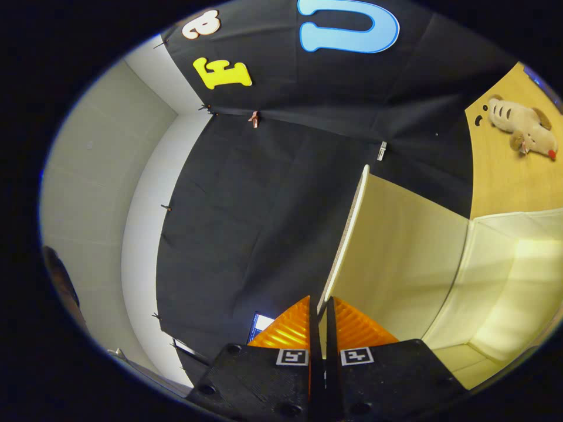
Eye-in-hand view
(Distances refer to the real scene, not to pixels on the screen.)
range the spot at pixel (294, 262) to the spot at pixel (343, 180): 520 mm
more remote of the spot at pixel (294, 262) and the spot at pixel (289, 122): The spot at pixel (289, 122)
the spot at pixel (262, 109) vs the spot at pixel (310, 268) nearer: The spot at pixel (310, 268)
